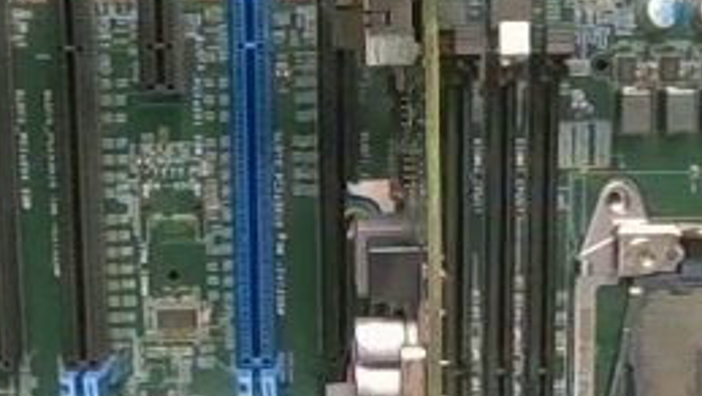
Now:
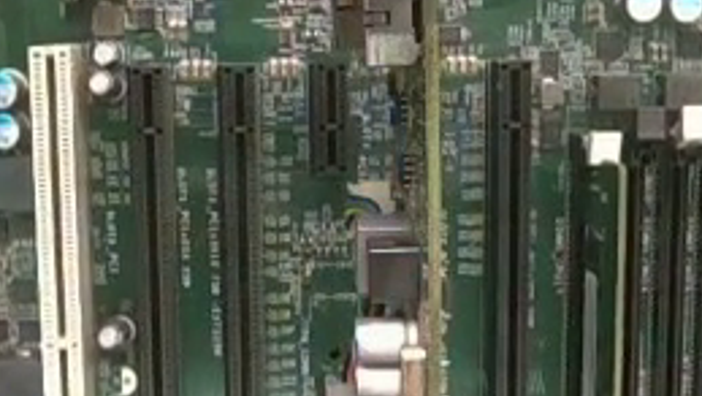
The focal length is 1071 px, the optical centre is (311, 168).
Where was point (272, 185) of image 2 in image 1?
[108, 107]
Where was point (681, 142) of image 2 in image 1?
[501, 58]
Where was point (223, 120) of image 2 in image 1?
[55, 41]
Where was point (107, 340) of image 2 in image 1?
out of view
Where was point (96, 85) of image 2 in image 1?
out of view
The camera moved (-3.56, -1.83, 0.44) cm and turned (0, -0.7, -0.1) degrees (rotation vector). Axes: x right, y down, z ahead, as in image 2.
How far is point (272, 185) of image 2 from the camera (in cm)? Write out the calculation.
Same point in image 1: (108, 107)
Lens distortion: small
Corrected for the turn = (108, 107) rotated by (0, 0.7, 0.1) degrees = (122, 107)
Parallax in x = 122 - 272 = -150 px
Pixels from centre = 122 - 311 = -189 px
Depth = (focal length * move right - pixels from centre * move ahead) / parallax = (1071 * (-3.56) - (-189) * 0.44) / (-150) = (-3812.76 - (-83.16)) / (-150) = -3729.6 / (-150) = 24.9 cm
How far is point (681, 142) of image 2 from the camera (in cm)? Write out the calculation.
Same point in image 1: (501, 58)
Lens distortion: small
Corrected for the turn = (501, 58) rotated by (0, 0.7, 0.1) degrees = (515, 58)
Parallax in x = 515 - 681 = -166 px
Pixels from centre = 515 - 311 = 204 px
Depth = (focal length * move right - pixels from centre * move ahead) / parallax = (1071 * (-3.56) - 204 * 0.44) / (-166) = (-3812.76 - 89.76) / (-166) = -3902.52 / (-166) = 23.5 cm
